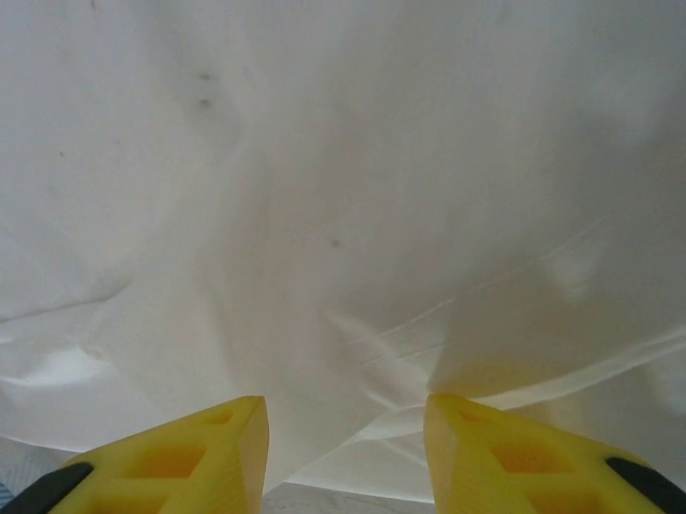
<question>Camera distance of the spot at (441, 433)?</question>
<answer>Approximately 8 cm.</answer>
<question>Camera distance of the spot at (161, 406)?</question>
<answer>Approximately 21 cm.</answer>
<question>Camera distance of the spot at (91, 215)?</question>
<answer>Approximately 16 cm.</answer>
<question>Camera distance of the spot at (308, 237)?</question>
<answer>Approximately 11 cm.</answer>
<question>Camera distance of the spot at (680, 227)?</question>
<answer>Approximately 7 cm.</answer>
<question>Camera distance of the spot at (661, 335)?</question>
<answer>Approximately 8 cm.</answer>
